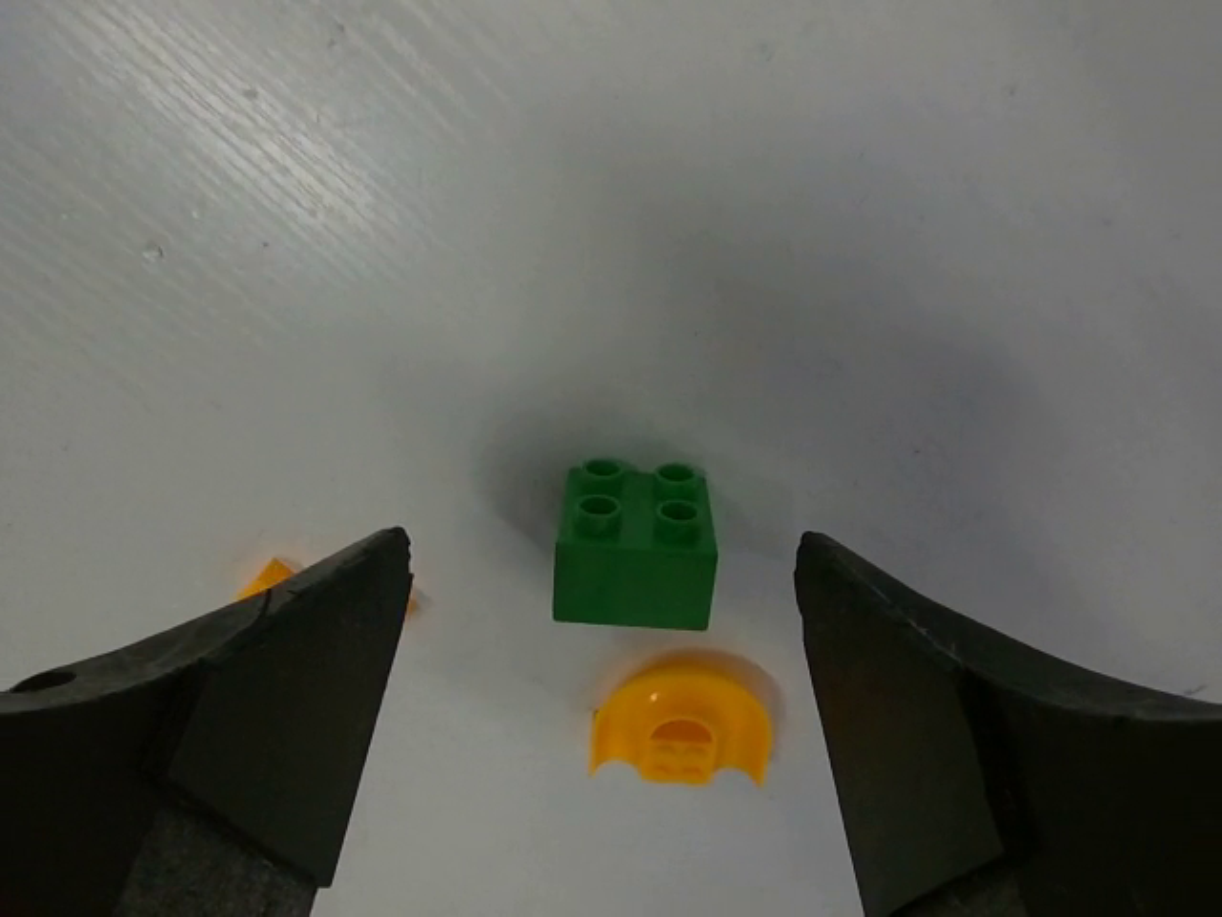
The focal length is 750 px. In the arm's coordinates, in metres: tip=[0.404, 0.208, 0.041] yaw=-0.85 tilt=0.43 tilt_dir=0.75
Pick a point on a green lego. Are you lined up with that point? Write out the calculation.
Green lego: at (640, 572)
Where the gripper would land: (599, 547)
Error right in the picture: about 0.008 m
Error up in the picture: about -0.003 m
Picture right, in the arm's axes = (cos(yaw), sin(yaw)) = (cos(-0.85), sin(-0.85)) = (0.660, -0.751)
Picture up, in the arm's axes = (-sin(yaw), cos(yaw)) = (0.751, 0.660)
Move = error right * picture right + error up * picture up = 0.008 * (0.660, -0.751) + (-0.003) * (0.751, 0.660) = (0.003, -0.008) m
New position = tip + move = (0.404, 0.208) + (0.003, -0.008) = (0.407, 0.200) m
Length of the move = sqrt(0.003^2 + (-0.008)^2) = 0.009 m
Lined up (within 0.02 m)? 0.009 < 0.02, so yes
